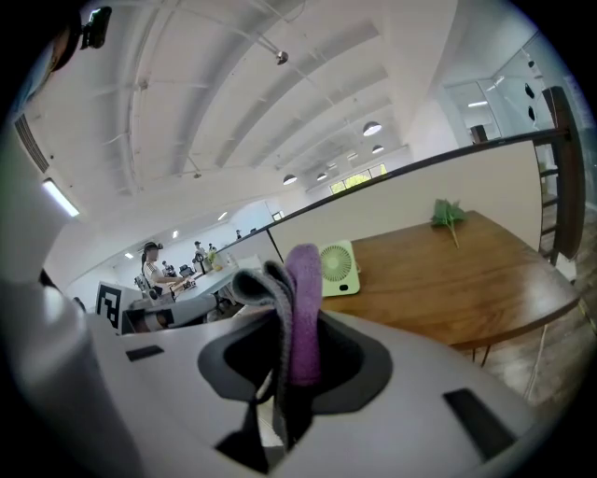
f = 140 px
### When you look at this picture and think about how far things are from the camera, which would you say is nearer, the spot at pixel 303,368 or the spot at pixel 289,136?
spot at pixel 303,368

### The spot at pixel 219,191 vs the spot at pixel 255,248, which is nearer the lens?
spot at pixel 255,248

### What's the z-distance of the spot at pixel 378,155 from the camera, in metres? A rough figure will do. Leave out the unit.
4.8

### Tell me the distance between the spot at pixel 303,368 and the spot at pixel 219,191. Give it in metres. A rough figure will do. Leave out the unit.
4.9

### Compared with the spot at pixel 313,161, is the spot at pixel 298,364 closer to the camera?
yes

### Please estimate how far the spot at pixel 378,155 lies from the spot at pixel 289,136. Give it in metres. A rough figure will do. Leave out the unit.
3.6

